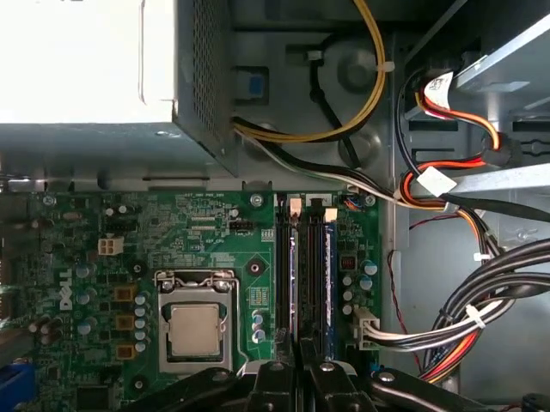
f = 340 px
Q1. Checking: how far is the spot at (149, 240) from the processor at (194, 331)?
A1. 64 mm

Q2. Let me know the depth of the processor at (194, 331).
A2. 211 mm

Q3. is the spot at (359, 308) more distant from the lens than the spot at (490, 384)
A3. no

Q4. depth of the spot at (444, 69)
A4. 157 mm

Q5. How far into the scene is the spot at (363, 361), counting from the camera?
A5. 209 mm

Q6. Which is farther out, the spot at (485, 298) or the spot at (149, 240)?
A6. the spot at (149, 240)

